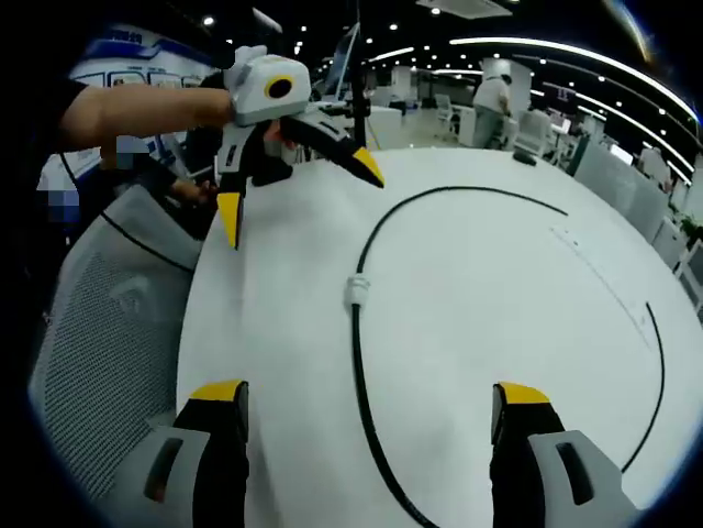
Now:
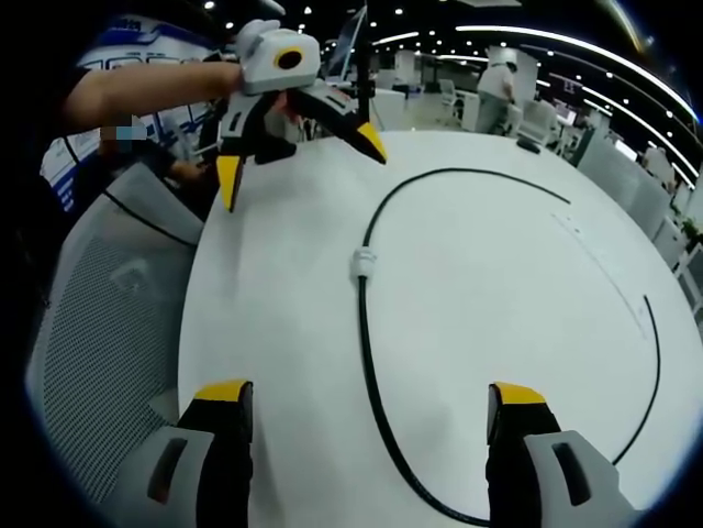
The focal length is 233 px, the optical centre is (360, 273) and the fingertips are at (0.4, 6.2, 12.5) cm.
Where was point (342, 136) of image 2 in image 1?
[337, 162]
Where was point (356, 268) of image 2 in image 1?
[349, 295]
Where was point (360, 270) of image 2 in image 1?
[354, 298]
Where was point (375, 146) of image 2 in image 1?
[371, 171]
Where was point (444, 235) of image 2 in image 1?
[441, 256]
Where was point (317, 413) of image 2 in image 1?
[314, 427]
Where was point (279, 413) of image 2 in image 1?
[278, 427]
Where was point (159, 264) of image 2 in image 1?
[158, 284]
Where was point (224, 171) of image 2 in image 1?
[225, 206]
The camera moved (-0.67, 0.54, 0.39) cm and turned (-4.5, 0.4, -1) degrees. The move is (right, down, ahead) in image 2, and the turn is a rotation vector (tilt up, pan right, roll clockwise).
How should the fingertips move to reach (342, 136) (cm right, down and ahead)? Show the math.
Same point in image 1: (337, 162)
Lens distortion: too large to triangulate
Estimated depth: about 22.1 cm
Right of the camera: about -1.9 cm
Down from the camera: about -14.8 cm
From the fingertips = (right, down, depth) - fingertips = (-1.9, -14.8, 22.1) - (0.4, 6.2, 12.5) = (-2.3, -21.0, 9.6) cm
Is that point where the fingertips would close? no
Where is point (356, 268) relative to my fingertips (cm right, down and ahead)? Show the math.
Same point in image 1: (349, 295)
Lens distortion: small
Without the rotation = (349, 295) rotated by (4.5, -0.4, 1) degrees = (347, 276)
Shift in x = 347 - 356 = -9 px, too small to triangulate
Estimated depth: about 21.6 cm
Right of the camera = (x - centre x) * depth / focal length = (356 - 360) * 21.6 / 233 = -0.4 cm
Down from the camera = (y - centre y) * depth / focal length = (268 - 273) * 21.6 / 233 = -0.5 cm
From the fingertips = (right, down, depth) - fingertips = (-0.4, -0.5, 21.6) - (0.4, 6.2, 12.5) = (-0.8, -6.7, 9.1) cm
Is that point where the fingertips would close? no
